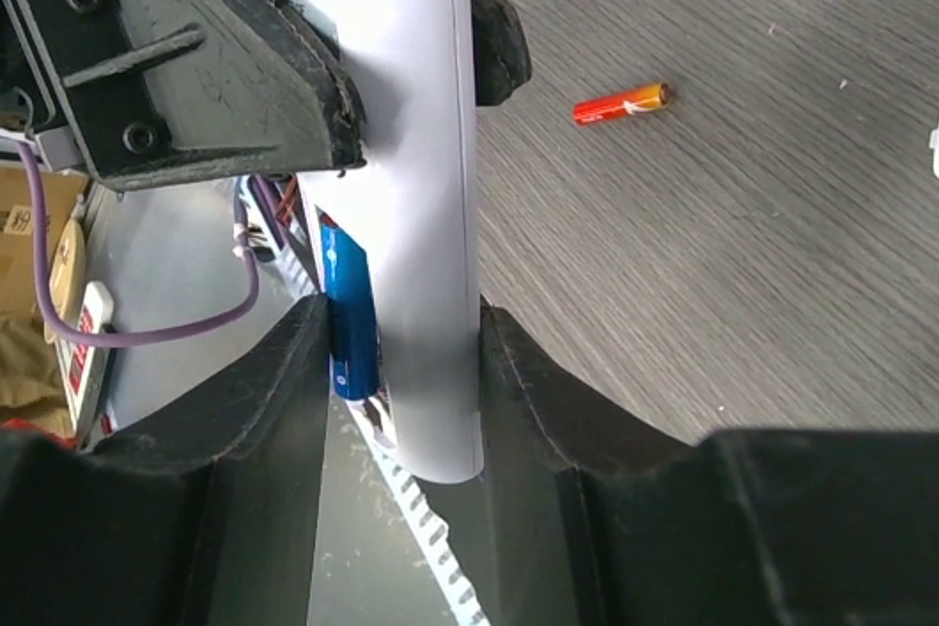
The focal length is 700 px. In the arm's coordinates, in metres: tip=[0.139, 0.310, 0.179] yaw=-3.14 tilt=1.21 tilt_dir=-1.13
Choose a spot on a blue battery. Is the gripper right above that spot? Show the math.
Blue battery: at (355, 367)
Where the gripper would land: (741, 325)
Error right in the picture ≈ 0.001 m
Error up in the picture ≈ -0.011 m
Picture right, in the arm's axes = (cos(yaw), sin(yaw)) = (cos(-3.14), sin(-3.14)) = (-1.000, -0.002)
Picture up, in the arm's axes = (-sin(yaw), cos(yaw)) = (0.002, -1.000)
Move = error right * picture right + error up * picture up = 0.001 * (-1.000, -0.002) + (-0.011) * (0.002, -1.000) = (-0.001, 0.011) m
Target = tip + move = (0.139, 0.310) + (-0.001, 0.011) = (0.138, 0.321) m
Length of the move = sqrt((-0.001)^2 + 0.011^2) = 0.011 m
Lined up (within 0.02 m)? 0.011 < 0.02, so yes
